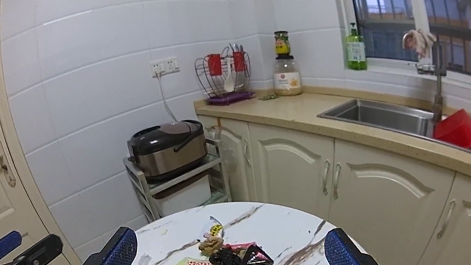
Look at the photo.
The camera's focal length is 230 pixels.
- the rice cooker width (real) (centimeters): 25.1
- max dimension of the rice cooker (centimeters): 37.1
